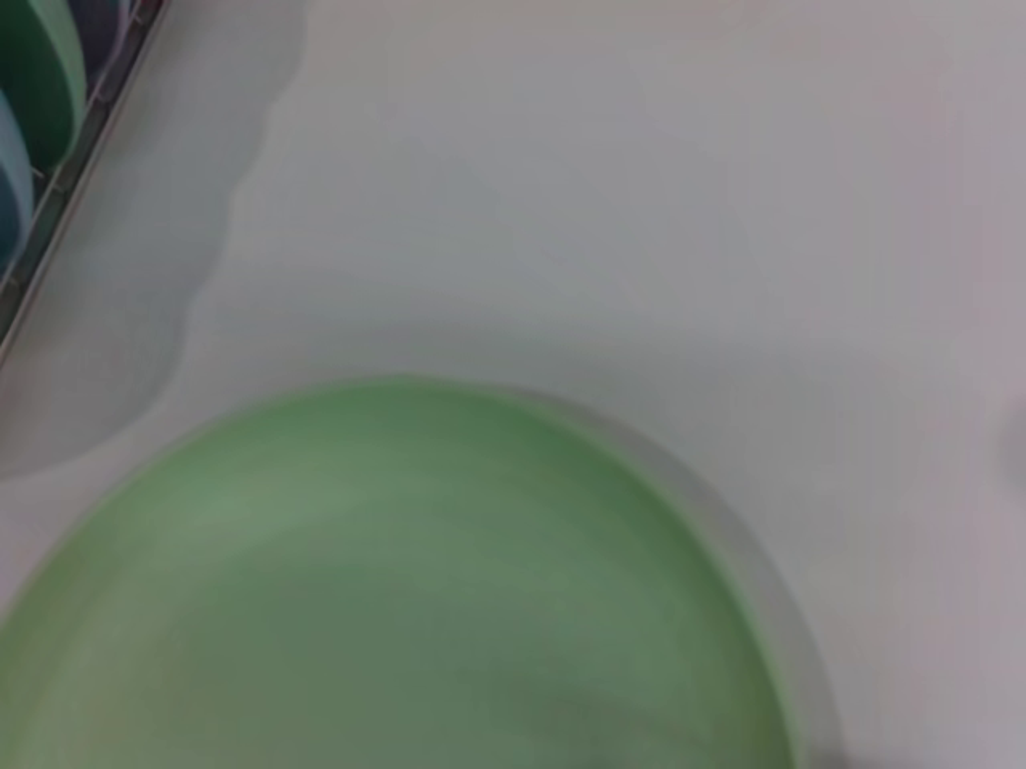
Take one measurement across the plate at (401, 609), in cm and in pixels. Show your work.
True span: about 19.2 cm
Edges: (37, 573), (775, 573)
Span in the image = 775 - 37 = 738 px
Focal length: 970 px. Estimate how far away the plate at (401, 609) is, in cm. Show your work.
Distance from the camera = focal length * true span / span in the image = 970 * 19.2 / 738 = 25.2 cm
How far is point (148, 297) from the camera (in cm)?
31.4
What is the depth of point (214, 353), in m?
0.30
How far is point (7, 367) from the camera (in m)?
0.31
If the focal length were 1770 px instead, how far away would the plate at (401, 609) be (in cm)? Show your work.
Distance from the camera = focal length * true span / span in the image = 1770 * 19.2 / 738 = 46.0 cm
